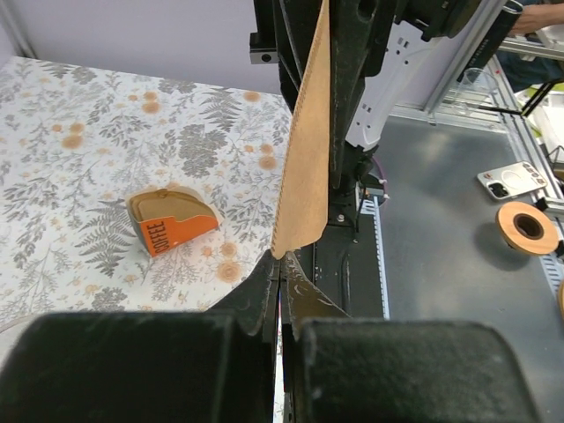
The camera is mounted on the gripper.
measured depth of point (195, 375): 3.0 cm
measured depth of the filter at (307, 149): 14.5 cm
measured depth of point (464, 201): 75.3 cm
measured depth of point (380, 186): 73.4 cm
